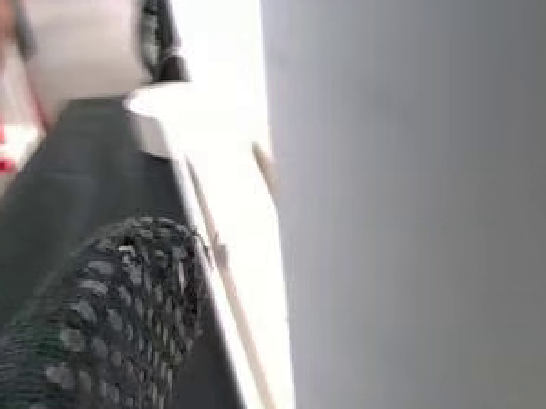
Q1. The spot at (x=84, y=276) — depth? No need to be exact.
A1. Approx. 78 mm

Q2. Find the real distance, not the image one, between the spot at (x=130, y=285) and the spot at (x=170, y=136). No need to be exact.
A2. Approx. 424 mm

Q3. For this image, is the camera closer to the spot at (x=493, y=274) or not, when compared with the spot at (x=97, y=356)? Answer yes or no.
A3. Yes

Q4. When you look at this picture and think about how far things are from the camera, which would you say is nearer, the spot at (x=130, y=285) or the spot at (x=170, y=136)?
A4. The spot at (x=130, y=285)

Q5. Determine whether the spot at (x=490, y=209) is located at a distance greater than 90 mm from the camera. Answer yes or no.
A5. No

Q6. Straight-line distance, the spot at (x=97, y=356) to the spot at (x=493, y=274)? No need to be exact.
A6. Approx. 38 mm

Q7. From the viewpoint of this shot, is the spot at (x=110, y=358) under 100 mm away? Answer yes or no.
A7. Yes

